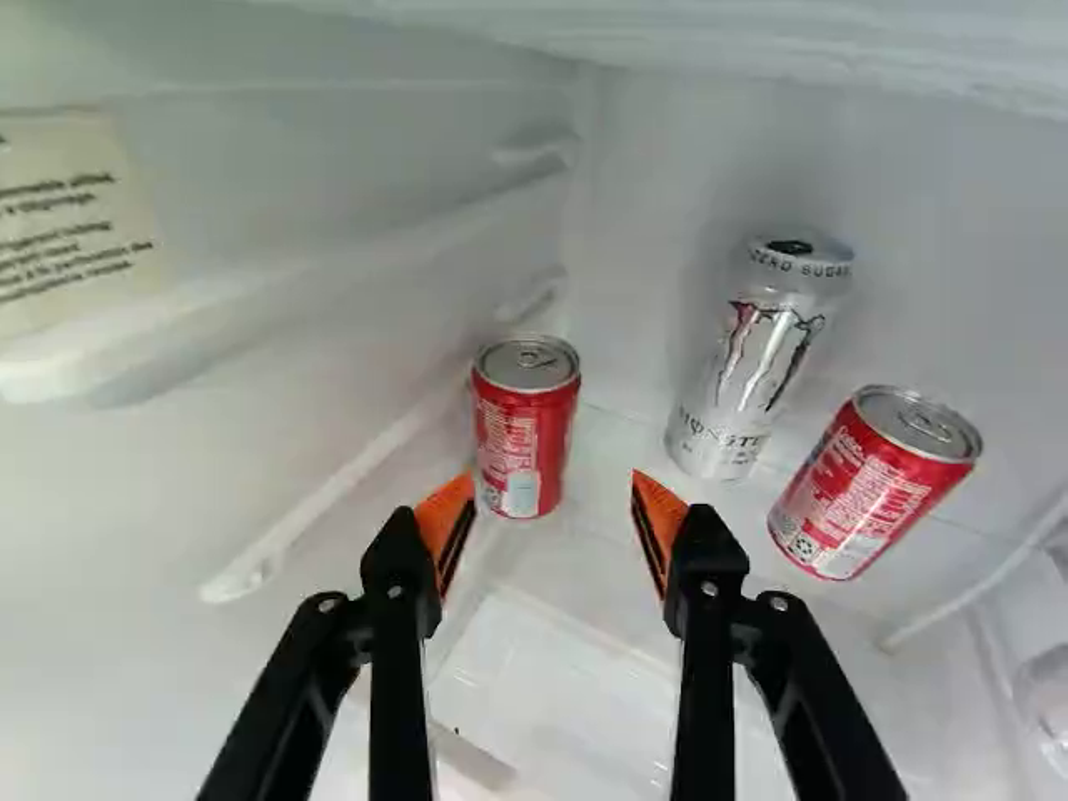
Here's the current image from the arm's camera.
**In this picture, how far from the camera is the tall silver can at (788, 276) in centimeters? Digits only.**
19.2

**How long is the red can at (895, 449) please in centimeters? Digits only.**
10.9

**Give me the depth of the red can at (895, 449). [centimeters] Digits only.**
17.6

